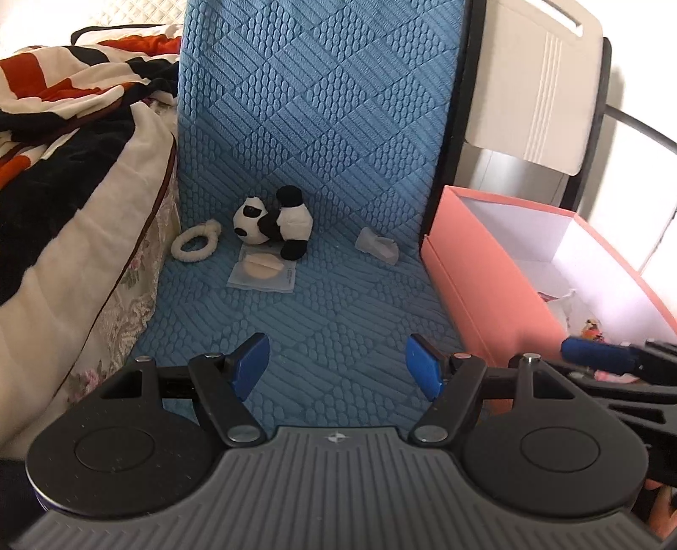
Depth comparison of point (367, 405) and point (483, 232): the farther is point (483, 232).
From where the picture was taken, point (493, 498) is about 3.9 centimeters away.
In camera coordinates, point (522, 49) has a depth of 33.1 centimeters.
